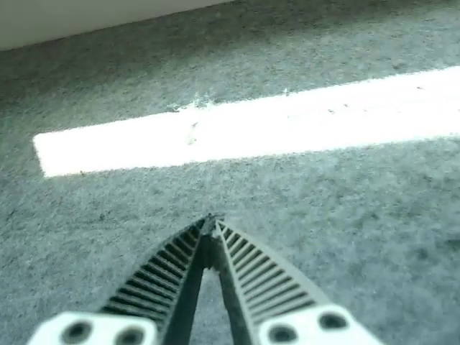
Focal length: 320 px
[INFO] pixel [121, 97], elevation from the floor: 0 inches
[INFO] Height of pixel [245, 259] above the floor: 4 inches
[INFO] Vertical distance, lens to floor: 8 inches
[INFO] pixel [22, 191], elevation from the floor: 0 inches
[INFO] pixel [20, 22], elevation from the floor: 1 inch
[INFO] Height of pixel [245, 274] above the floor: 4 inches
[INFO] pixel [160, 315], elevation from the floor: 5 inches
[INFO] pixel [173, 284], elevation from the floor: 5 inches
